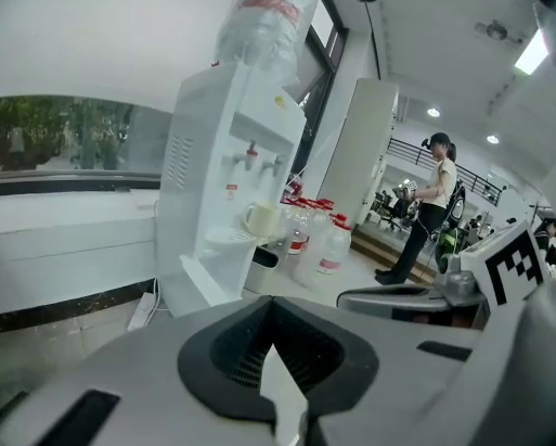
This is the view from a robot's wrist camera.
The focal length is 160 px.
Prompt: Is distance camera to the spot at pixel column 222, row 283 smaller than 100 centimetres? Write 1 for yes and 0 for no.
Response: 1

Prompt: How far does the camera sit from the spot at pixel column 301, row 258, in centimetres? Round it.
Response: About 109 centimetres.

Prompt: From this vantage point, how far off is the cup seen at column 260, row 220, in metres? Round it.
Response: About 0.46 metres.

